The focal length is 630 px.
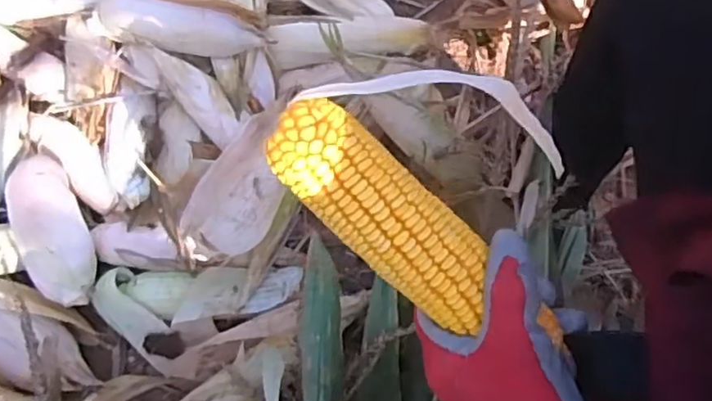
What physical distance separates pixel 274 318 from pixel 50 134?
387 mm

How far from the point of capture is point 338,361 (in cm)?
56.5

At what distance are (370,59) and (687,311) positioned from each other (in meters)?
0.58

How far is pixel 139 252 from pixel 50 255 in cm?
9.1

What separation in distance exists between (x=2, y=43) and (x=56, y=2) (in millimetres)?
115

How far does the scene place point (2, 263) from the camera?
742 mm

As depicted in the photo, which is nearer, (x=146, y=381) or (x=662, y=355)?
(x=662, y=355)

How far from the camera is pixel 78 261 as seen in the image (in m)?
0.70

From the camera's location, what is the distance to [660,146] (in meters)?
0.58

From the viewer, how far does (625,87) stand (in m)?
0.57

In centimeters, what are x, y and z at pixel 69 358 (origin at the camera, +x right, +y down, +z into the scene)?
(-29.8, 16.2, 67.0)

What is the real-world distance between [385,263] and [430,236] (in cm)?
2.7

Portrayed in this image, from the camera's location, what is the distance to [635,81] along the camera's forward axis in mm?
564

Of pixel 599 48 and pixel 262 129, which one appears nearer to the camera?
pixel 599 48

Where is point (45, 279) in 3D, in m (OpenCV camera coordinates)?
(-0.333, 0.084, 0.688)

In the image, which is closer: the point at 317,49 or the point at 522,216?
the point at 522,216

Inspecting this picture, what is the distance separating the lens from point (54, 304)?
28.04 inches

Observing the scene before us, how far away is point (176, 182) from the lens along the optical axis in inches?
27.25

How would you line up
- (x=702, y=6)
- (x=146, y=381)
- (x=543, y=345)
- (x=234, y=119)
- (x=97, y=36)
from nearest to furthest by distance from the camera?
(x=543, y=345) → (x=702, y=6) → (x=146, y=381) → (x=234, y=119) → (x=97, y=36)

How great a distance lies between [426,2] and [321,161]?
685 mm

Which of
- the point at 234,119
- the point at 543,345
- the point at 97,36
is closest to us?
the point at 543,345

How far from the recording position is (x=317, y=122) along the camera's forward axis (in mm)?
327

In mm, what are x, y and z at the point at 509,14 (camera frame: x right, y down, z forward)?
(196, -238, 782)
